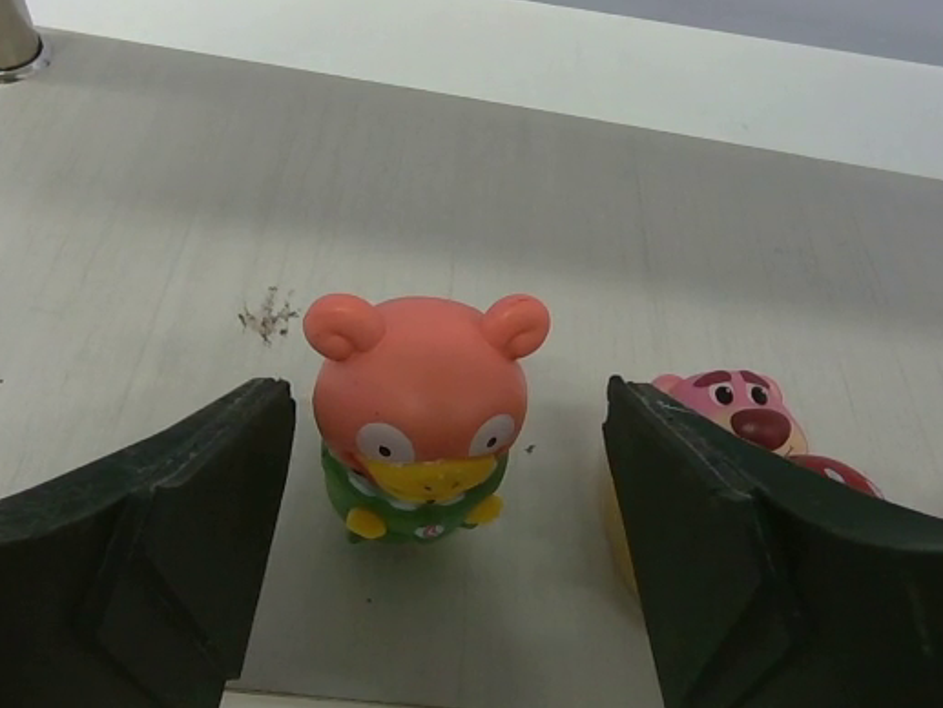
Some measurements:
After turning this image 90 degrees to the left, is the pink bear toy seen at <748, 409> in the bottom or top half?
top
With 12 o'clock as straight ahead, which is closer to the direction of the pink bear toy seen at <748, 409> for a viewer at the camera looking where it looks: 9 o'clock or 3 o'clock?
3 o'clock
